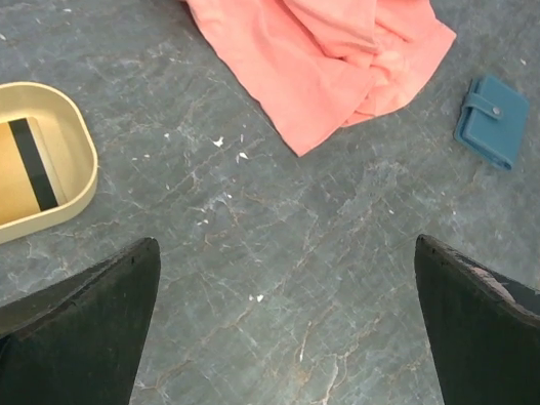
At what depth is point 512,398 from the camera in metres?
0.082

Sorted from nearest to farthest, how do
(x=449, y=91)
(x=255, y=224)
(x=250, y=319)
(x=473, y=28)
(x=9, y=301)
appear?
(x=9, y=301)
(x=250, y=319)
(x=255, y=224)
(x=449, y=91)
(x=473, y=28)

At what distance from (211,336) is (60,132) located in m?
0.200

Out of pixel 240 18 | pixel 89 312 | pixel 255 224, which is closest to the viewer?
pixel 89 312

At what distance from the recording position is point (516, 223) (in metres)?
0.490

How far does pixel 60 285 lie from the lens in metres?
0.104

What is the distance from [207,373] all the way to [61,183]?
0.602ft

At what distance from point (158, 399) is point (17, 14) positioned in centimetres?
33.6

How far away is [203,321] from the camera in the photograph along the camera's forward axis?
14.01 inches

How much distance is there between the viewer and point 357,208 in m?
0.430

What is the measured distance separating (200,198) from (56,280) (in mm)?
125

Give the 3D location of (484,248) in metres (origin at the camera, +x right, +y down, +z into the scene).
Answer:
(0.230, 0.049, 0.464)

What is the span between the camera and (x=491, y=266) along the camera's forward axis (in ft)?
1.511

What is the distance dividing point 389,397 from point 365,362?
0.037 meters

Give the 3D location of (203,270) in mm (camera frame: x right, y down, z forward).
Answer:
(-54, 55, 367)

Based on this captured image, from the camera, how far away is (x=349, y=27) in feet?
1.355

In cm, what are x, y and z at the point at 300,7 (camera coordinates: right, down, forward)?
(3.0, -18.7, 42.0)

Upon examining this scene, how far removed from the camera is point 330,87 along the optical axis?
16.73 inches

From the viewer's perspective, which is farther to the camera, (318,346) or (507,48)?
(507,48)

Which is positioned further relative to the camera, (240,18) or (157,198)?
(240,18)

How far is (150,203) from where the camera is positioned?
1.213 feet

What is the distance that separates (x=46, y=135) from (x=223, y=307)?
0.635ft

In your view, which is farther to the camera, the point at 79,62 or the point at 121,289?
the point at 79,62
